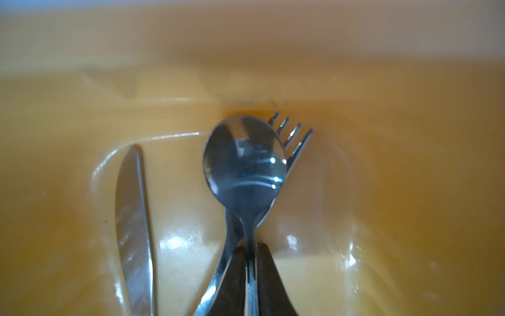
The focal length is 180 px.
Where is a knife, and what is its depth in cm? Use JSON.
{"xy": [132, 225], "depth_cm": 9.1}
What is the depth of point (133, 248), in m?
0.09
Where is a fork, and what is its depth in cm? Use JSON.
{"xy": [234, 225], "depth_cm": 8.6}
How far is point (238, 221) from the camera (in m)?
0.09
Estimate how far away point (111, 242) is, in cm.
9.4
